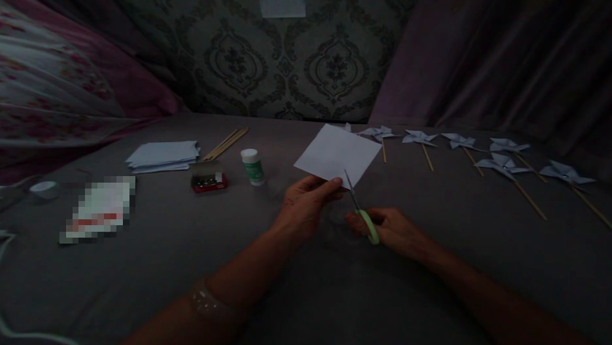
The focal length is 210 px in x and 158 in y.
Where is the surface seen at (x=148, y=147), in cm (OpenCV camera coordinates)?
(-38.5, -8.5, 55.7)

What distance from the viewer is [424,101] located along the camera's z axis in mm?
613

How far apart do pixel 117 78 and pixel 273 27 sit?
0.471 m

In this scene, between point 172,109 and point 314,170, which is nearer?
point 314,170

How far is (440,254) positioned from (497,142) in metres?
0.597

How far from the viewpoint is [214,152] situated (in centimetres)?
54.5

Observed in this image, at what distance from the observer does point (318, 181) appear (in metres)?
0.316

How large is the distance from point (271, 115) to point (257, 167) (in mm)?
566

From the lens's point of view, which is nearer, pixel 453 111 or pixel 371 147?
pixel 371 147

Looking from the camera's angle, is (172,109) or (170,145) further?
(172,109)

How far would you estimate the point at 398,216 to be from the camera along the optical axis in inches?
10.67

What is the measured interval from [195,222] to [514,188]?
2.089 feet

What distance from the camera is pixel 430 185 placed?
16.41 inches

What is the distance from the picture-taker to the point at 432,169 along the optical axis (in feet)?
1.552

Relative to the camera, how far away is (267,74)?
74.0 cm

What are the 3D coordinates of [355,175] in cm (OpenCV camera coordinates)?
(7.3, 0.5, 30.2)

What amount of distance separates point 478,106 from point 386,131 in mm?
338

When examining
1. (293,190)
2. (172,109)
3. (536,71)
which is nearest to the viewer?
(293,190)

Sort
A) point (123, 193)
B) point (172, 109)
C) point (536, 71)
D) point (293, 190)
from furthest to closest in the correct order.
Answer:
1. point (172, 109)
2. point (536, 71)
3. point (123, 193)
4. point (293, 190)

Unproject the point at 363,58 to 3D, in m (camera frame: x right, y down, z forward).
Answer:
(0.186, -0.492, 0.628)

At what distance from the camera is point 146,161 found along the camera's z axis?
495 millimetres

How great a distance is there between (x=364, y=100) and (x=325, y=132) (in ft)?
1.777

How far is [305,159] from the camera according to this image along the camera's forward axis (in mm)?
317
